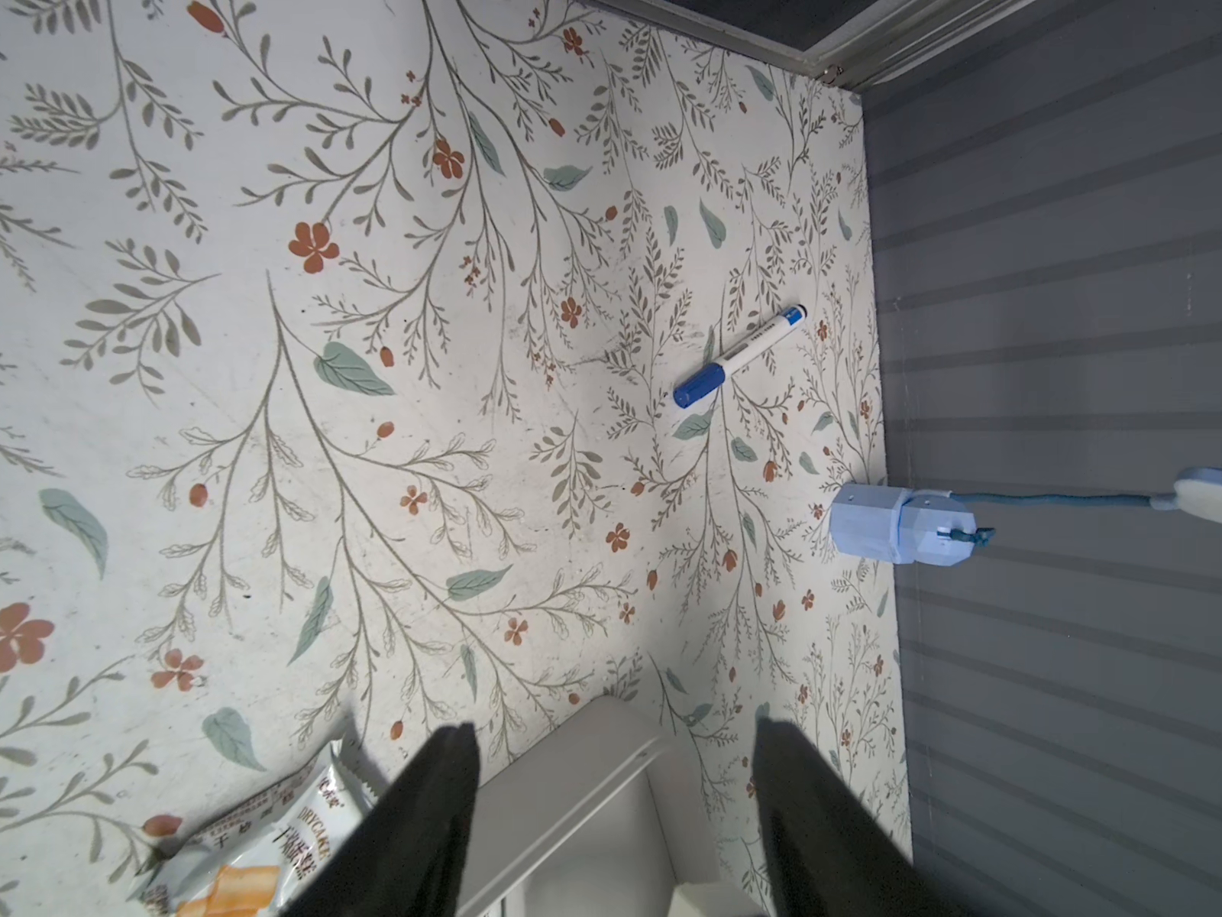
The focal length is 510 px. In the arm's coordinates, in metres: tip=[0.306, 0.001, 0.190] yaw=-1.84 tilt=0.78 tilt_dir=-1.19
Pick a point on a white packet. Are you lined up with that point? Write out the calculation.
White packet: at (245, 864)
Spot straight below the gripper: (368, 569)
Gap right in the image: about -0.048 m
Gap up in the image: about -0.096 m
Image right, in the arm's axes = (cos(yaw), sin(yaw)) = (cos(-1.84), sin(-1.84)) = (-0.266, -0.964)
Image up, in the arm's axes = (-sin(yaw), cos(yaw)) = (0.964, -0.266)
Move = gap right * image right + gap up * image up = -0.048 * (-0.266, -0.964) + (-0.096) * (0.964, -0.266) = (-0.080, 0.072) m
Target = tip + move = (0.306, 0.001) + (-0.080, 0.072) = (0.226, 0.073) m
Distance to move = sqrt((-0.080)^2 + 0.072^2) = 0.108 m
Lined up (within 0.02 m)? 0.108 >= 0.02, so no
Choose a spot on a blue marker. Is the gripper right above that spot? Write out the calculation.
Blue marker: at (703, 383)
Spot straight below the gripper: (368, 569)
Gap right in the image: about 0.200 m
Gap up in the image: about 0.088 m
Image right, in the arm's axes = (cos(yaw), sin(yaw)) = (cos(-1.84), sin(-1.84)) = (-0.266, -0.964)
Image up, in the arm's axes = (-sin(yaw), cos(yaw)) = (0.964, -0.266)
Move = gap right * image right + gap up * image up = 0.200 * (-0.266, -0.964) + 0.088 * (0.964, -0.266) = (0.032, -0.216) m
Target = tip + move = (0.306, 0.001) + (0.032, -0.216) = (0.338, -0.215) m
Distance to move = sqrt(0.032^2 + (-0.216)^2) = 0.218 m
Lined up (within 0.02 m)? 0.218 >= 0.02, so no
